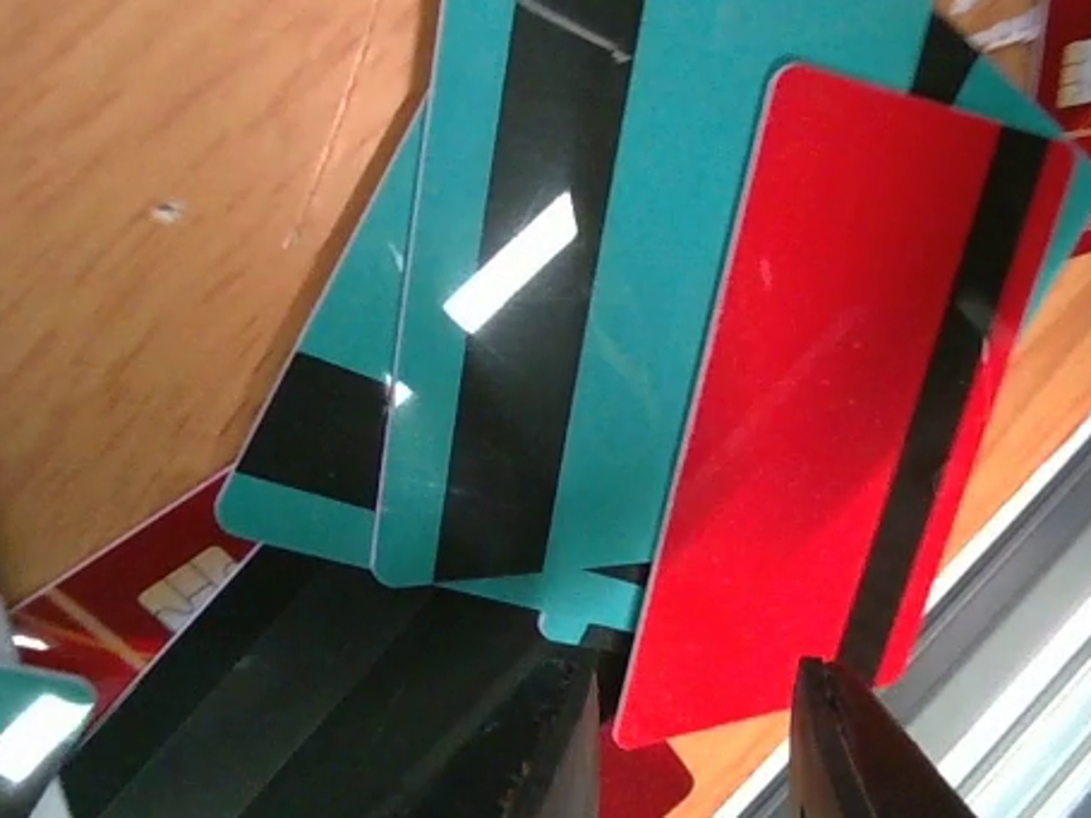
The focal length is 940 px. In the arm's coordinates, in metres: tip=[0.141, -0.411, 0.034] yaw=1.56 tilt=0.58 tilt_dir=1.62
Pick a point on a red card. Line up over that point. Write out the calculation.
Red card: pixel (852, 368)
Spot straight below the gripper: (598, 602)
Gap right in the picture ≈ 0.036 m
Gap up in the picture ≈ 0.022 m
Picture right, in the arm's axes = (cos(yaw), sin(yaw)) = (cos(1.56), sin(1.56)) = (0.011, 1.000)
Picture up, in the arm's axes = (-sin(yaw), cos(yaw)) = (-1.000, 0.011)
Move = gap right × picture right + gap up × picture up = 0.036 × (0.011, 1.000) + 0.022 × (-1.000, 0.011) = (-0.022, 0.036) m
New position = tip + move = (0.141, -0.411) + (-0.022, 0.036) = (0.119, -0.375) m
Length of the move = √((-0.022)² + 0.036²) = 0.042 m
Lined up before the move (within 0.02 m)? 0.042 ≥ 0.02, so no
